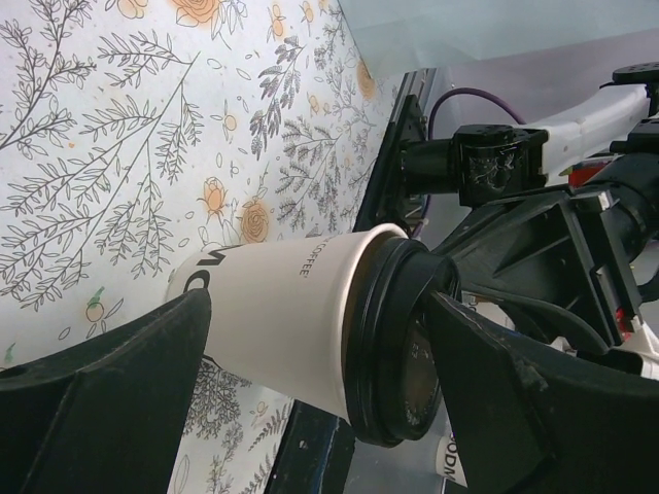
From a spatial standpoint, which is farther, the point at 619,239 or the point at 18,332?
the point at 619,239

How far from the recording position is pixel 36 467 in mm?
64

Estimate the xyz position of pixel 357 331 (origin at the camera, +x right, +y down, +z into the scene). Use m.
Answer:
(0.013, 0.028, 0.139)

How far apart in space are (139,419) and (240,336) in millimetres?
78

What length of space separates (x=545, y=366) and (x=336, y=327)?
0.234 ft

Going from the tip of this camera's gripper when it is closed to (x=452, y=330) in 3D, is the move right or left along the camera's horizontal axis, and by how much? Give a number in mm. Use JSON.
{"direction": "right", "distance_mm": 41}

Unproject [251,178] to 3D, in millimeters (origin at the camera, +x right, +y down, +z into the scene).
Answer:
(-45, -47, 262)

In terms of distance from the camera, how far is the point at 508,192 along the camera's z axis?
0.397 metres

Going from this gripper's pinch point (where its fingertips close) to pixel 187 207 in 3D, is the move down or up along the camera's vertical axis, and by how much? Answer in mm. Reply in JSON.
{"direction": "up", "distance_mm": 42}

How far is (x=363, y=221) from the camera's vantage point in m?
0.404

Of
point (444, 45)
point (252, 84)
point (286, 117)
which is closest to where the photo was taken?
point (252, 84)

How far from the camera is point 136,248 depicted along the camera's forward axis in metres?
0.193

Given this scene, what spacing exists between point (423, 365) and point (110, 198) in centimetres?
15.3

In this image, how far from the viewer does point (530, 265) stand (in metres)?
0.222

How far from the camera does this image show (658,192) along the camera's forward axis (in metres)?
0.257

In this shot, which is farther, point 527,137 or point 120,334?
point 527,137

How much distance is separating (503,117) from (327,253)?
0.675 metres

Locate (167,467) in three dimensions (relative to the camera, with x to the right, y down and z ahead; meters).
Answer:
(-0.043, 0.060, 0.111)

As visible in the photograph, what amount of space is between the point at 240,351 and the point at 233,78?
16.6cm

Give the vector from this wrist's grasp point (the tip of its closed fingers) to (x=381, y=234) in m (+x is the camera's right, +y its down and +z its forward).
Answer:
(0.025, -0.025, 0.012)

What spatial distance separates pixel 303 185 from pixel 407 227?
22.1cm

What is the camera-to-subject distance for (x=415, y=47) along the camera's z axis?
36.3cm

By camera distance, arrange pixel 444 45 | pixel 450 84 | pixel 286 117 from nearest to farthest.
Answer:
pixel 286 117 < pixel 444 45 < pixel 450 84

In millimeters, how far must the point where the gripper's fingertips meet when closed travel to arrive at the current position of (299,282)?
11

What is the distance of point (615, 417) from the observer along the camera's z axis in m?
0.054

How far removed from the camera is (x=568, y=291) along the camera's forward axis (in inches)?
9.07
